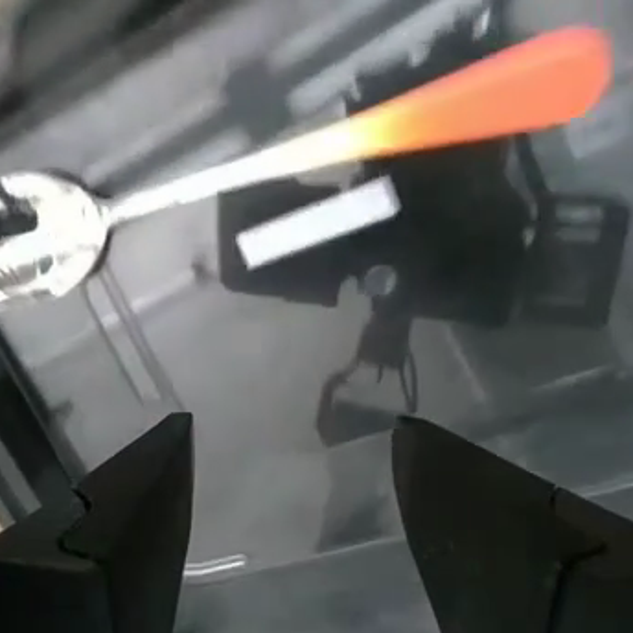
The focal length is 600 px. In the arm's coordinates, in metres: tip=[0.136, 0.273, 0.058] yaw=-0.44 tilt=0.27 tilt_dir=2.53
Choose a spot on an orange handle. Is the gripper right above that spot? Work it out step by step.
Orange handle: pixel (254, 162)
Spot straight below the gripper: (330, 350)
Gap right in the picture: about -0.019 m
Gap up in the picture: about 0.048 m
Picture right, in the arm's axes = (cos(yaw), sin(yaw)) = (cos(-0.44), sin(-0.44)) = (0.905, -0.426)
Picture up, in the arm's axes = (-sin(yaw), cos(yaw)) = (0.426, 0.905)
Move = gap right * picture right + gap up * picture up = -0.019 * (0.905, -0.426) + 0.048 * (0.426, 0.905) = (0.003, 0.052) m
Target = tip + move = (0.136, 0.273) + (0.003, 0.052) = (0.139, 0.325) m
Distance to move = sqrt(0.003^2 + 0.052^2) = 0.052 m
Lined up (within 0.02 m)? 0.052 >= 0.02, so no
